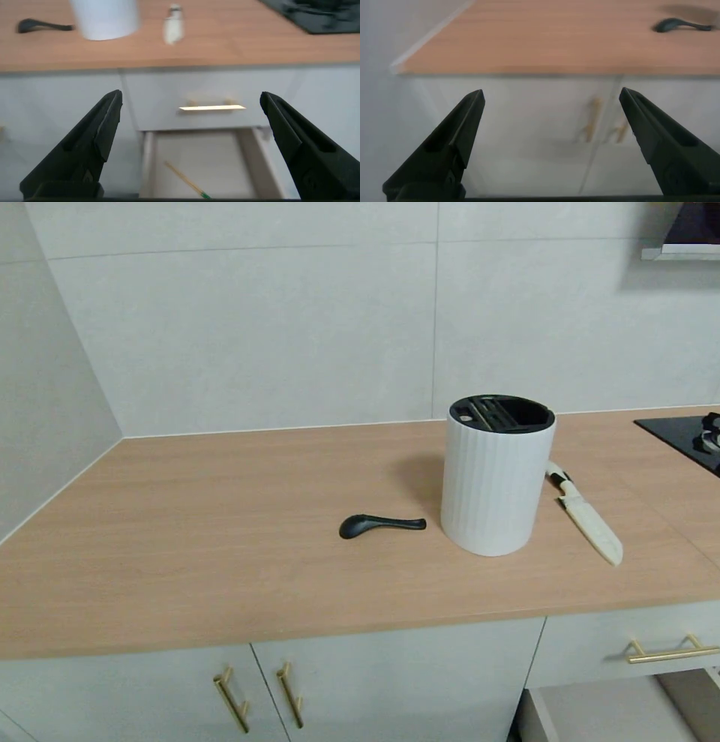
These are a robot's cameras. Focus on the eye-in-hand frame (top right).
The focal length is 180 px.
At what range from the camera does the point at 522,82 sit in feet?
1.184

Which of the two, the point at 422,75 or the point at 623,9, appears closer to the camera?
the point at 422,75

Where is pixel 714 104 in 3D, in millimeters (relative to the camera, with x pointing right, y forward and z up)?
(410, 427, -3)

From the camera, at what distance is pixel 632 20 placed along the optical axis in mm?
525

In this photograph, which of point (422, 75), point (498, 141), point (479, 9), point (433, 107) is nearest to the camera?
point (422, 75)

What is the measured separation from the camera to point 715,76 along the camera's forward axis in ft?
1.194

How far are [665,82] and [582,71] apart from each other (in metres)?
0.182

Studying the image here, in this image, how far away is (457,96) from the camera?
392 mm

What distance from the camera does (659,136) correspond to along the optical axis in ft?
0.293

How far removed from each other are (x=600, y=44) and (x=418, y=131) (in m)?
0.444

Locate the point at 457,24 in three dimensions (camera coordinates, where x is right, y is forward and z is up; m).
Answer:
(-0.223, 0.504, 0.217)

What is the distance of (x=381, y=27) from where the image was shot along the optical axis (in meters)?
0.313

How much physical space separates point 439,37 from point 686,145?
1.647ft

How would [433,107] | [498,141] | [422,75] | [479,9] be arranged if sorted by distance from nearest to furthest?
[422,75]
[433,107]
[498,141]
[479,9]

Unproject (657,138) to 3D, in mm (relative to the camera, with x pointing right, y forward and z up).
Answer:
(59, 91, -17)

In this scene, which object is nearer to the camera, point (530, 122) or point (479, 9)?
point (530, 122)

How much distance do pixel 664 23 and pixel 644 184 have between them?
0.661m

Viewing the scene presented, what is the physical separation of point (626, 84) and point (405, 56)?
0.447 meters

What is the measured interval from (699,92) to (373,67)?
0.627m

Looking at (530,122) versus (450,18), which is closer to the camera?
(530,122)

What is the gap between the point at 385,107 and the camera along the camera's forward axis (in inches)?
12.78

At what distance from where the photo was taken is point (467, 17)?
55.4 cm

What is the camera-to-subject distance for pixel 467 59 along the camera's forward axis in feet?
1.182
